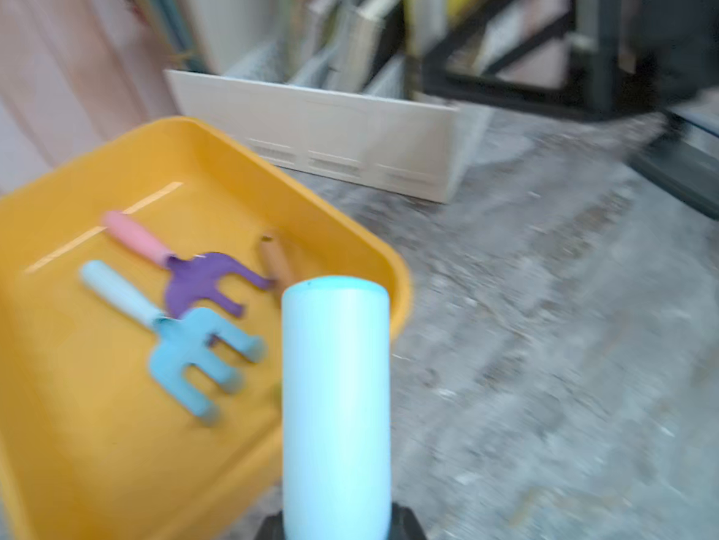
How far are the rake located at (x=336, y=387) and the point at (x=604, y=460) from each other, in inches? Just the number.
9.4
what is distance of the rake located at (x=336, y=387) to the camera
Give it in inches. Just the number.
3.1
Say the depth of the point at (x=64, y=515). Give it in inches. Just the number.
8.2
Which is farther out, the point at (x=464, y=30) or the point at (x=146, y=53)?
point at (x=146, y=53)
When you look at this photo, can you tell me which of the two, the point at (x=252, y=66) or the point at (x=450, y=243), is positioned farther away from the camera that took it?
point at (x=252, y=66)
